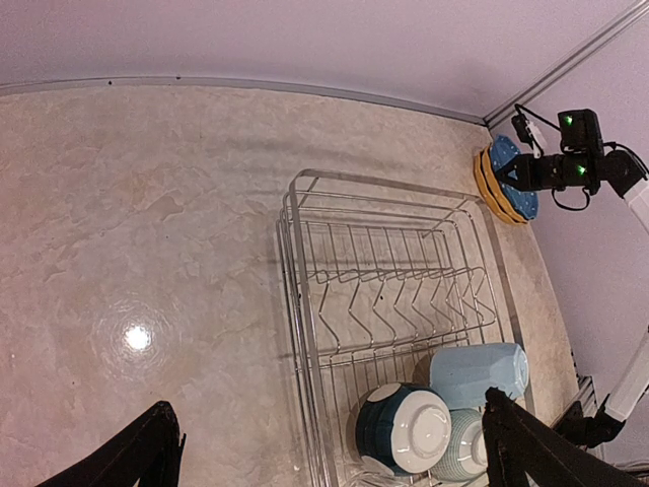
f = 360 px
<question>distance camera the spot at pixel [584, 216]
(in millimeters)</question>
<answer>707</answer>
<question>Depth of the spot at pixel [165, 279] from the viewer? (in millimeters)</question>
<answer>352</answer>
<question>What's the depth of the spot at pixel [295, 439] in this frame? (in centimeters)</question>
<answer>35</answer>
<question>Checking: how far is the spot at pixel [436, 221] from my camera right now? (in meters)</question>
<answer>0.59</answer>
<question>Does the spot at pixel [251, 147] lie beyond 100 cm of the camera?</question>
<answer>No.</answer>
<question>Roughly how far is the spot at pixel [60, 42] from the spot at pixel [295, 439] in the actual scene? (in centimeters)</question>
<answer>57</answer>
